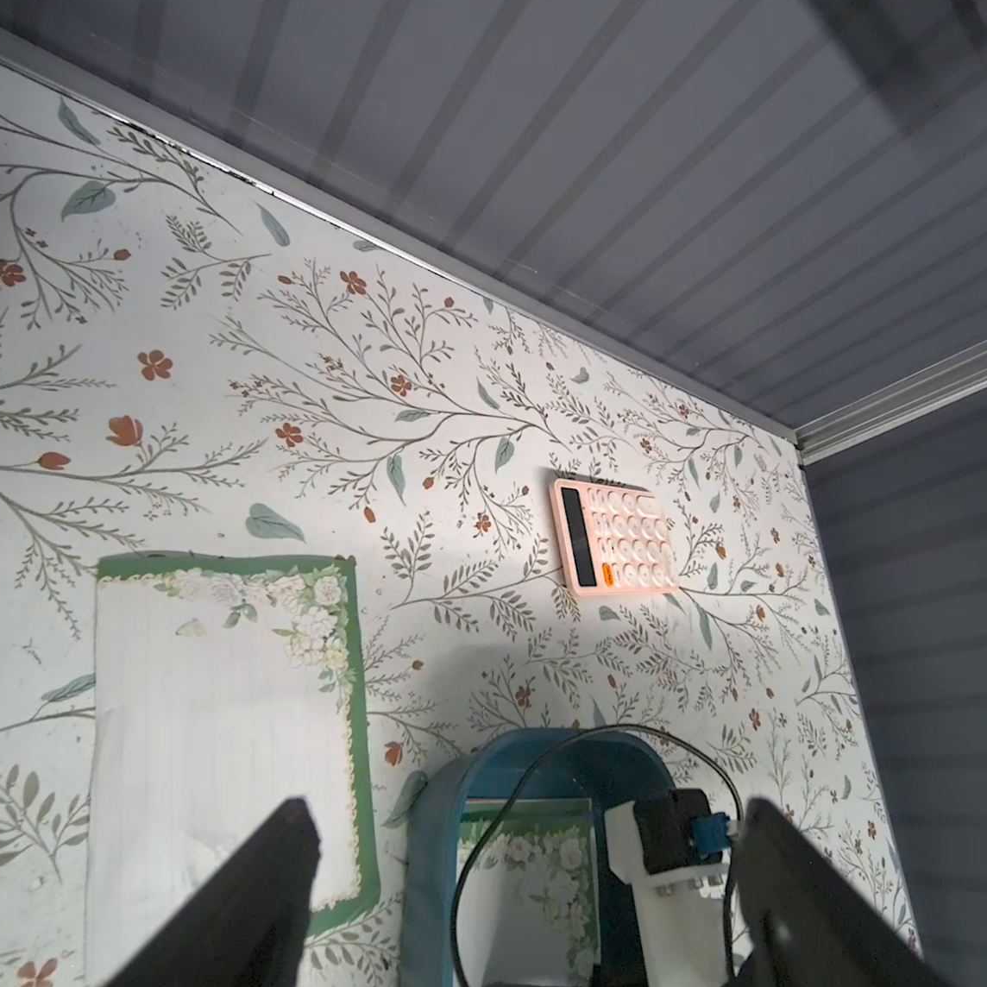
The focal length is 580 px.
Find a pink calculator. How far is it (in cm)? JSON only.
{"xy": [613, 529], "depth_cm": 47.0}
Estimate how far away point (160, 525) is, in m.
0.286
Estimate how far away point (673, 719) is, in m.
0.464
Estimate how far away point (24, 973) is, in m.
0.211
